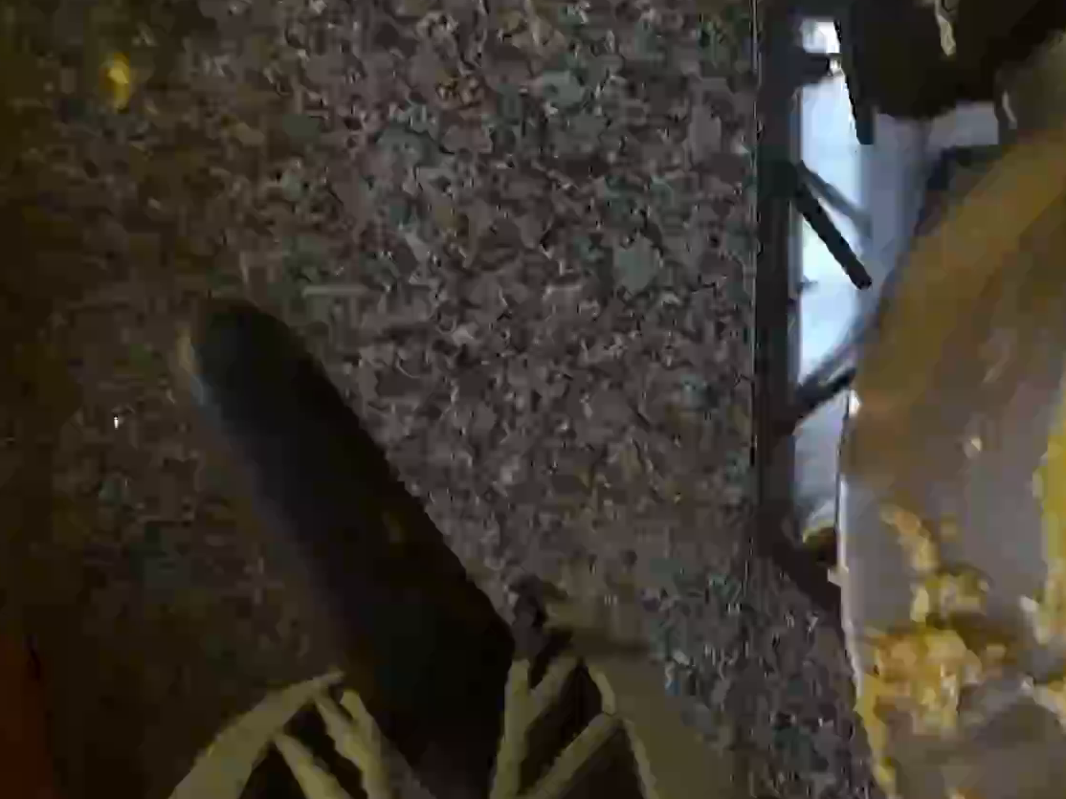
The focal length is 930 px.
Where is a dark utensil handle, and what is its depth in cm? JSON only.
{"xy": [412, 625], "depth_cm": 10.7}
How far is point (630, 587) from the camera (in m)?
0.59
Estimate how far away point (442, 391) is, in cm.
54.4
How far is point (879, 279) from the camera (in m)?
0.39
